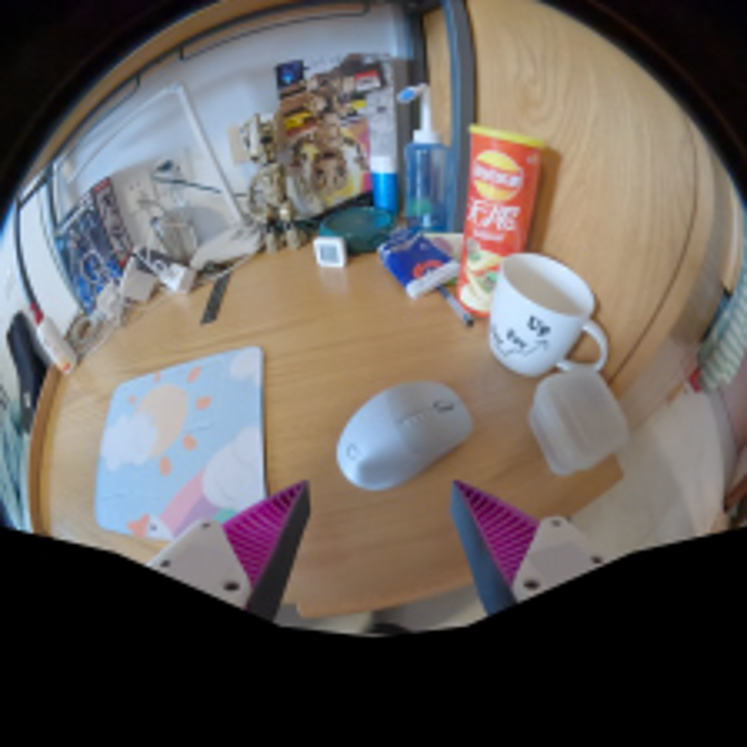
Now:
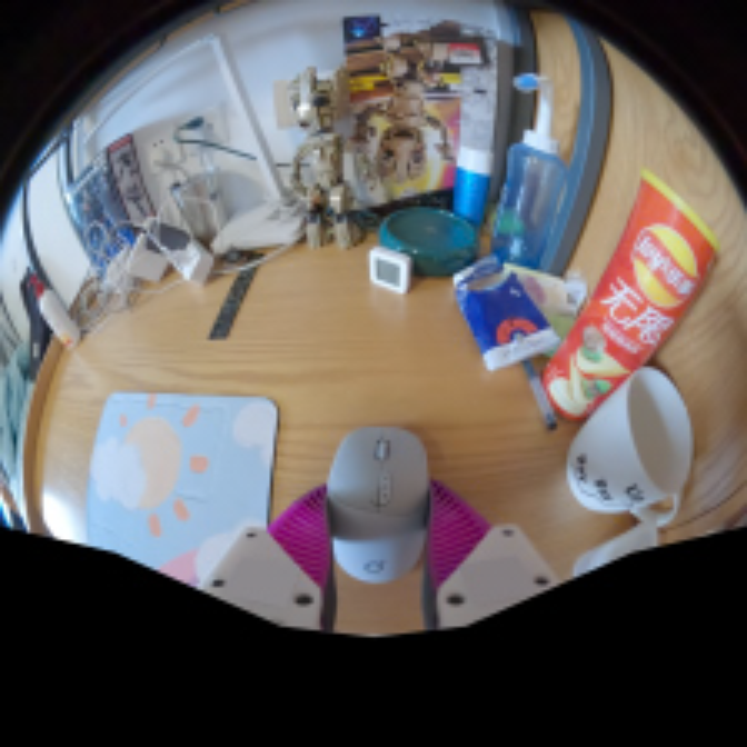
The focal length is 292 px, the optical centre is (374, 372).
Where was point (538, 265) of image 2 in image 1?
[445, 229]
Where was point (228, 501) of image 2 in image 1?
[230, 419]
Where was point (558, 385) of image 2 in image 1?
[465, 292]
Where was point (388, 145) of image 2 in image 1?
[318, 166]
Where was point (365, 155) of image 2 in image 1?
[301, 176]
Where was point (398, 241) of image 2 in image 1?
[334, 232]
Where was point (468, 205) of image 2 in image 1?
[384, 199]
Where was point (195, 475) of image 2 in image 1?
[200, 411]
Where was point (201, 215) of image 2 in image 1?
[178, 241]
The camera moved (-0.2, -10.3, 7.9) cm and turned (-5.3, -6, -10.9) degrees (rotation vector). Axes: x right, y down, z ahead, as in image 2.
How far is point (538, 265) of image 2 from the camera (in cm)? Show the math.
In image 1: (445, 229)
Lens distortion: too large to triangulate
Depth by eye: about 30.1 cm
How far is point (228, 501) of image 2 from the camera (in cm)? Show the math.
In image 1: (230, 419)
Lens distortion: too large to triangulate
Depth by eye: about 18.9 cm
